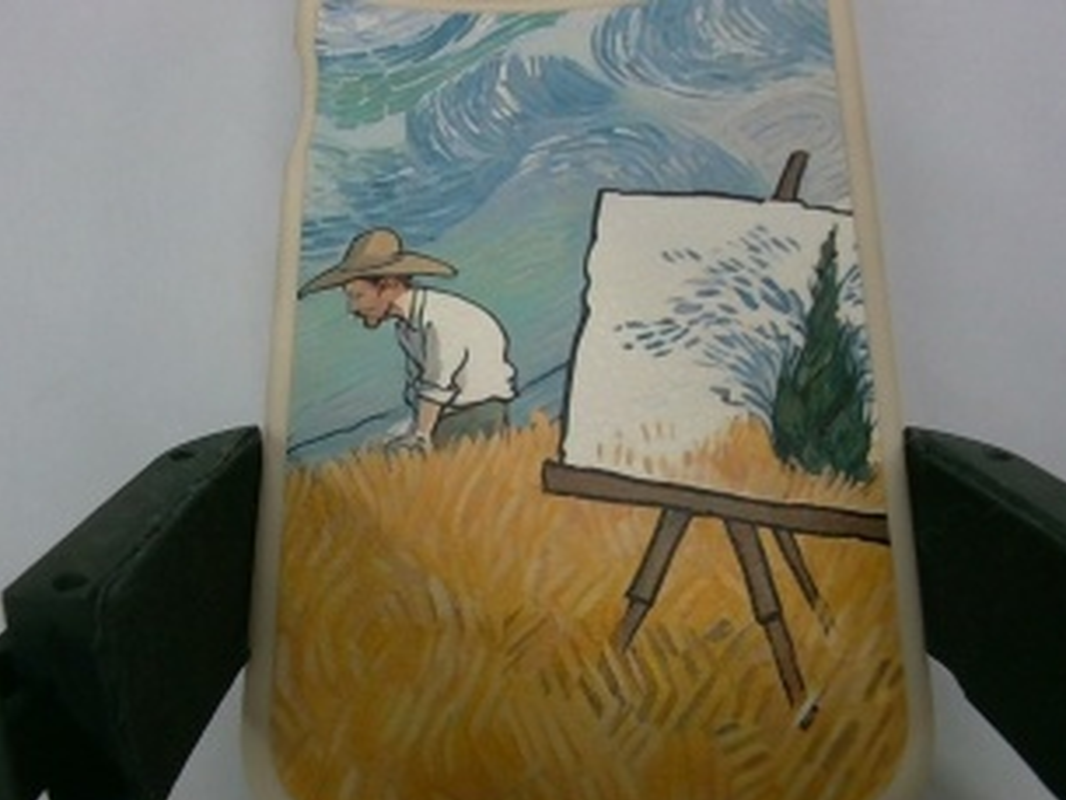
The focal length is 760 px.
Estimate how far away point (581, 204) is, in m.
0.09
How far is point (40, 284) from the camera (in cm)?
13.8
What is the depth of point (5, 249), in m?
0.14
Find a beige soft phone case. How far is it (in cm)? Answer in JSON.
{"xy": [588, 630], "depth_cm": 8.1}
